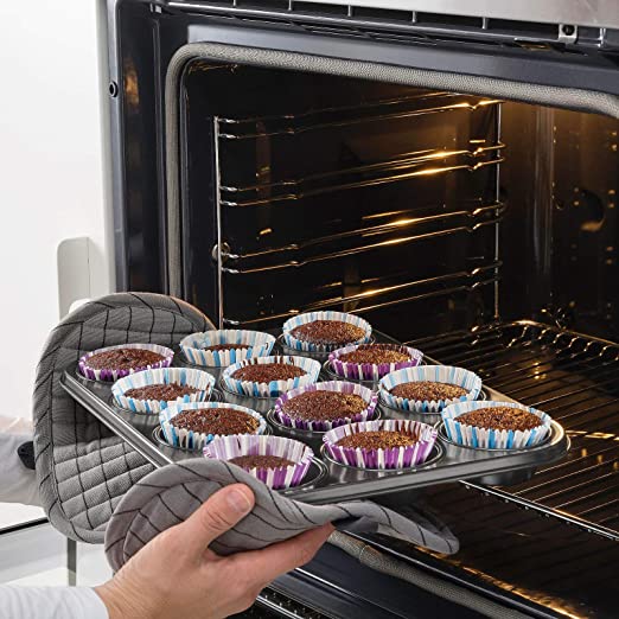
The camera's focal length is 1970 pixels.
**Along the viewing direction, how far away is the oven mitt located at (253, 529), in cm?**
Somewhere near 118.4 cm.

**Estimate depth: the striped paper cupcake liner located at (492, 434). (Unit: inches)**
The depth is 49.3 in.

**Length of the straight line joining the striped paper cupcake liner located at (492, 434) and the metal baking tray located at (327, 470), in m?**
The distance is about 0.107 m.

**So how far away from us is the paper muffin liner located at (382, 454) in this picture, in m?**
1.236 m from the camera.

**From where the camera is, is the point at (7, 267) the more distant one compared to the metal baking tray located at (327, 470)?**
yep

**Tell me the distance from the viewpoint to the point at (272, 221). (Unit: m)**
Its depth is about 1.558 m.

